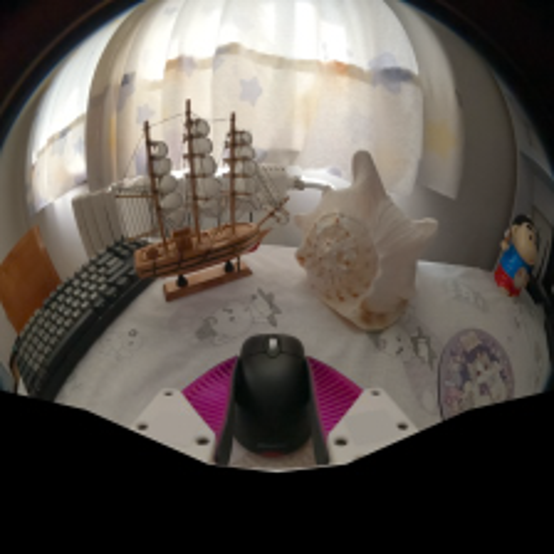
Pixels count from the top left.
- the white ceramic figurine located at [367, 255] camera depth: 22.7 centimeters.
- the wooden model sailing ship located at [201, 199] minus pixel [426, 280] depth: -11.1 centimeters.
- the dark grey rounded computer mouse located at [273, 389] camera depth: 11.8 centimeters.
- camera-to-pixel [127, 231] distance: 19.1 centimeters.
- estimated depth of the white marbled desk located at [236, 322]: 24.7 centimeters.
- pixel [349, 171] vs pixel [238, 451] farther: Pixel [349, 171].
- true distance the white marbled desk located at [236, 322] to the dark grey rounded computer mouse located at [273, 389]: 13.7 centimeters.
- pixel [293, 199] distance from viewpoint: 52.5 centimeters.
